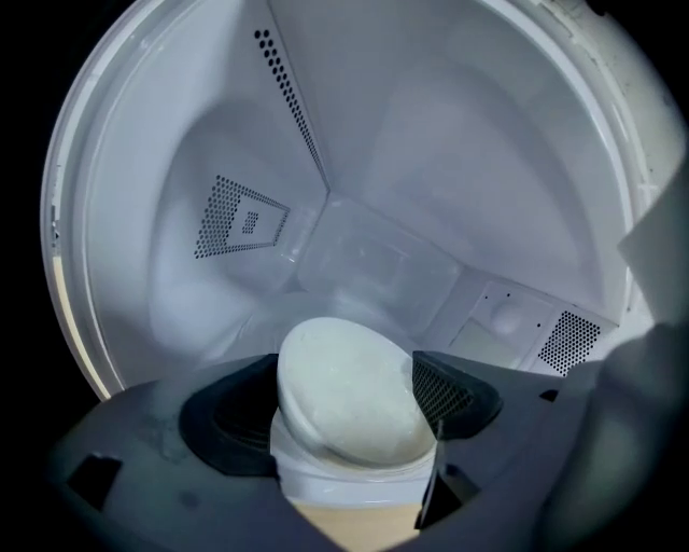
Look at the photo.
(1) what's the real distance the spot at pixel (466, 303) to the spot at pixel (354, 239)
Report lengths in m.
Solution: 0.230m
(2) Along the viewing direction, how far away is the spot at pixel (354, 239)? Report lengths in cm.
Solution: 28.5cm
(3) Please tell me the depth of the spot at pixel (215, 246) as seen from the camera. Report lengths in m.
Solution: 0.106m
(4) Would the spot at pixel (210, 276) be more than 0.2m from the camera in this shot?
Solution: no
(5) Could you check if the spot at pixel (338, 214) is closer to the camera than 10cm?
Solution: no
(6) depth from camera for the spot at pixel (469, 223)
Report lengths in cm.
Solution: 16.0cm
